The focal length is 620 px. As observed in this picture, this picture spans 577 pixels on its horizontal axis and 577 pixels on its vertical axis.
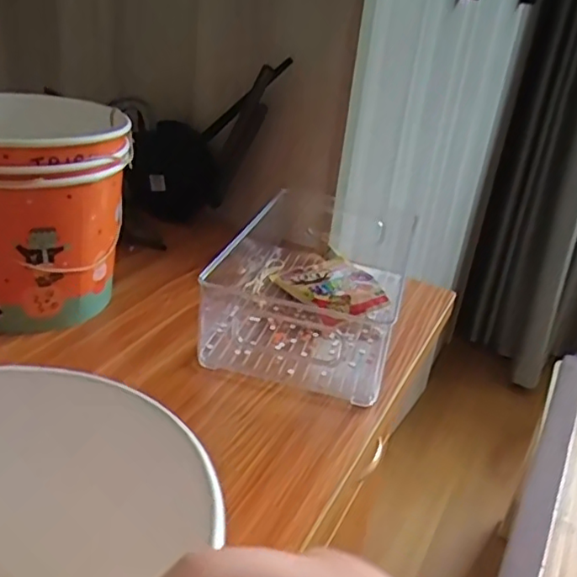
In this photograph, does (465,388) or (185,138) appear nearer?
(185,138)

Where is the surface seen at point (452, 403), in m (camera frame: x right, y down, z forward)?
(0.409, 0.287, 1.542)

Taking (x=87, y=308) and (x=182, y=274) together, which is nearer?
(x=87, y=308)

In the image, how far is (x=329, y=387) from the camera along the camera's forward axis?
479 millimetres

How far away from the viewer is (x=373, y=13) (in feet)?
2.005

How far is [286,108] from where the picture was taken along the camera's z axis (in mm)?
627

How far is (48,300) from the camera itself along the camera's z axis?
0.495 meters

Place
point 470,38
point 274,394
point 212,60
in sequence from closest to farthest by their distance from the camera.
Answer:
point 274,394 < point 212,60 < point 470,38

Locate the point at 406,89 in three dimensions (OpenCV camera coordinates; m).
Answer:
(0.149, -0.251, 0.780)

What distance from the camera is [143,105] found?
0.707 m

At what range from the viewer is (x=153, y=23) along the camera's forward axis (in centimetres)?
69.8

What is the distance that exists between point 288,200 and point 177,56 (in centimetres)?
20.8

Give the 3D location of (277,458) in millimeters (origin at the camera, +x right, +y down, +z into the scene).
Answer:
(-7, 112, 405)

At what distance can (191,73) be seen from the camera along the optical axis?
27.34 inches

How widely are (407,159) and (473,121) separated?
251 mm

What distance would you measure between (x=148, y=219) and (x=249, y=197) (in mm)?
119

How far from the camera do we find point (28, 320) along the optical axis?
0.505 m

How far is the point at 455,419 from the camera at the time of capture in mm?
1538

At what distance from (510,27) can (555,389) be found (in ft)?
2.055

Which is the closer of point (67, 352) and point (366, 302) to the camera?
point (67, 352)

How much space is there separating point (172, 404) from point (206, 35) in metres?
0.415

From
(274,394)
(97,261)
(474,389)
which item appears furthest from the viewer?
(474,389)

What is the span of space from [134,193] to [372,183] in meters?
0.287
